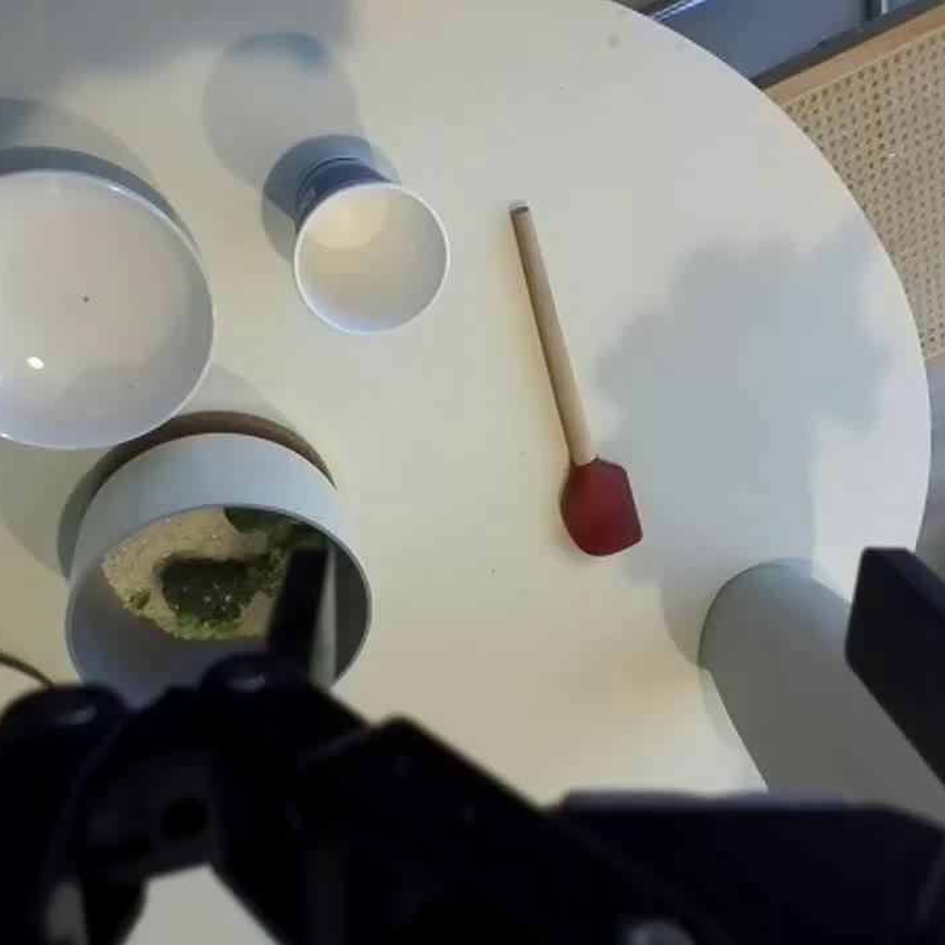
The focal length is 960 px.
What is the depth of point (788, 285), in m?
0.742
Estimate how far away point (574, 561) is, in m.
0.849
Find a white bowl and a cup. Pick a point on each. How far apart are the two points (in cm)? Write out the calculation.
White bowl: pixel (54, 286), depth ≈ 60.7 cm
Cup: pixel (369, 257), depth ≈ 63.5 cm
Difference in the image plane ≈ 19.9 cm
Depth difference = 63.5 - 60.7 = 2.8 cm
Total distance = √(difference in the image plane² + depth difference²) = √(19.9² + 2.8²) = 20.1 cm
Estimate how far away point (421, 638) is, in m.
0.858
